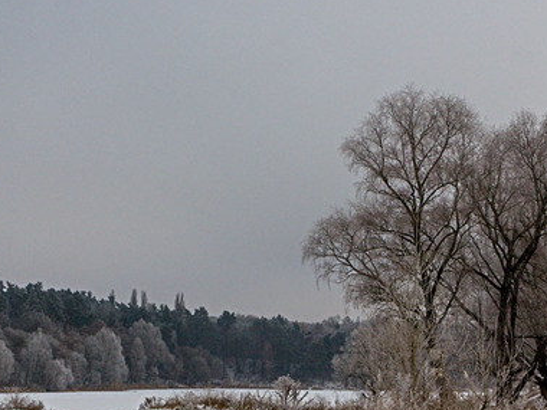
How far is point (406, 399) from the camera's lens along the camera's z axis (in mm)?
13064

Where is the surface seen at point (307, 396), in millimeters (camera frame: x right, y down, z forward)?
(597, 3298, 12460)

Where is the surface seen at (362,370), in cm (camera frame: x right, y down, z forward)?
(308, 573, 2500)

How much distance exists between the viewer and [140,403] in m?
36.5

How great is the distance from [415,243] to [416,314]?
6521mm

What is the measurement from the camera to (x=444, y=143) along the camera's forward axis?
27604 mm

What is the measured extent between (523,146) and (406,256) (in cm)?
574

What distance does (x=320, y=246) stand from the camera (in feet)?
91.2

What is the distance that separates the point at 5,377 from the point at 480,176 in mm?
65082

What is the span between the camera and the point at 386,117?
92.2ft

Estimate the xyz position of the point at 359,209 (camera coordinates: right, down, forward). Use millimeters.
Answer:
(3312, 206, 28051)

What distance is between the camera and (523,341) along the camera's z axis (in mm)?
27645

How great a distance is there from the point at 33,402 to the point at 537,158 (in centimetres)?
2527

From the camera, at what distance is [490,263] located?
27.4 meters

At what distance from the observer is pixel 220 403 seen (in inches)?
931

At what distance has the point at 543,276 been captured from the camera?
2643 centimetres
